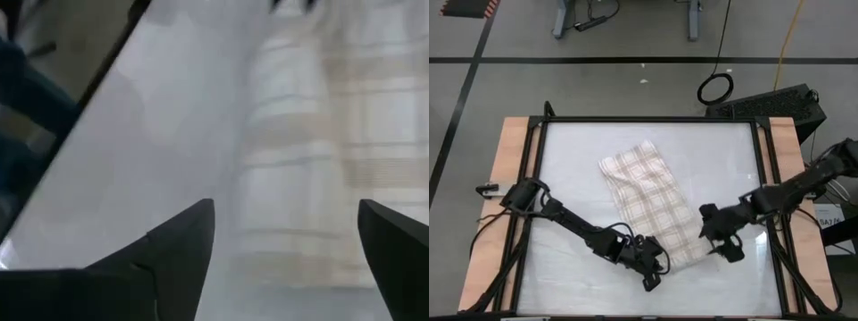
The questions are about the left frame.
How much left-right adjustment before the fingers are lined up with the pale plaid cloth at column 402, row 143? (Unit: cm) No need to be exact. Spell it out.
nine centimetres to the right
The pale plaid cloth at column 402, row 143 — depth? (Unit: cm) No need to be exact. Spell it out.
nineteen centimetres
